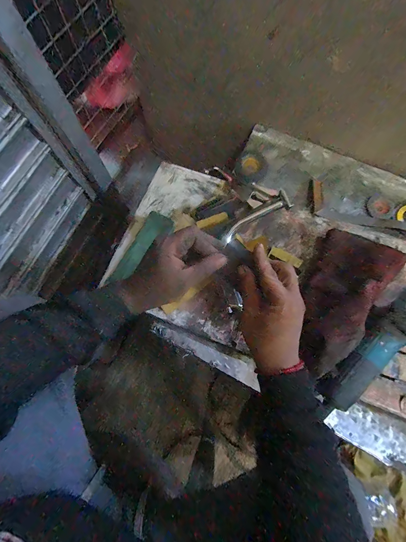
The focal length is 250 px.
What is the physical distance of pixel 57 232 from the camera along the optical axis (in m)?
0.689

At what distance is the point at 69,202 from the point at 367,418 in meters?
0.845

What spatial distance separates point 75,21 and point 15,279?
657 mm

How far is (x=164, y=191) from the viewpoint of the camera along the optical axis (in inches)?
23.53

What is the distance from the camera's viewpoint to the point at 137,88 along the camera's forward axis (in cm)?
90.0

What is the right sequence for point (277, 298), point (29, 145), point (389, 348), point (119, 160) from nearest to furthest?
point (277, 298) → point (389, 348) → point (29, 145) → point (119, 160)

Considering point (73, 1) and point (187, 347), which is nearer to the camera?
point (187, 347)

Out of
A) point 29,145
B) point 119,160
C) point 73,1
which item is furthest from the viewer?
point 119,160

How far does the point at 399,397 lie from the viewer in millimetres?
474

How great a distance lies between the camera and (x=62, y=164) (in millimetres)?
605

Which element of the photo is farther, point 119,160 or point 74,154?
point 119,160

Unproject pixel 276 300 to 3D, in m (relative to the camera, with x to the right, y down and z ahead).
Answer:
(0.083, 0.034, 0.285)

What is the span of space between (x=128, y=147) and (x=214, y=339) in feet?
2.852

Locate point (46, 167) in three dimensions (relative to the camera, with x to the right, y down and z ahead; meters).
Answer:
(-0.354, -0.235, 0.570)

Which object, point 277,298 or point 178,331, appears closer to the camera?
point 277,298

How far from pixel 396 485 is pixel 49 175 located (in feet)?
3.953

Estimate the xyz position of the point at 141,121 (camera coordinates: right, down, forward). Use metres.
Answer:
(-0.243, -0.595, 1.003)

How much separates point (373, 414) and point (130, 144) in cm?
112.7

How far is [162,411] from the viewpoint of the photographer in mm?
451

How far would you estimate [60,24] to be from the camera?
600 millimetres

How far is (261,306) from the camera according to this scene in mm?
299

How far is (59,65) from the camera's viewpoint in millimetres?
652

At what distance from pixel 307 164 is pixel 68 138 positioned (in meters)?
0.574
